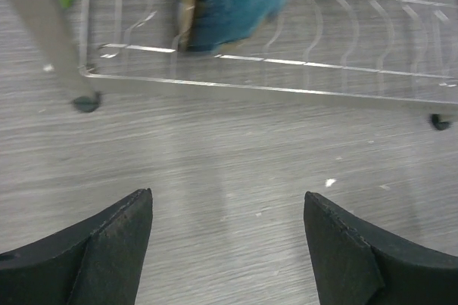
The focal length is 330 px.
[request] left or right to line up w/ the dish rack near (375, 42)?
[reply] Confirmed: right.
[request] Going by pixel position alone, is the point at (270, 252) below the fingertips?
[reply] Yes.
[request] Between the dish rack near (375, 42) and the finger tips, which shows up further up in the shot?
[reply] The dish rack near (375, 42) is further up in the shot.
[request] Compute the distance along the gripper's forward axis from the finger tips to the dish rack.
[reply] 25.9 cm or so.
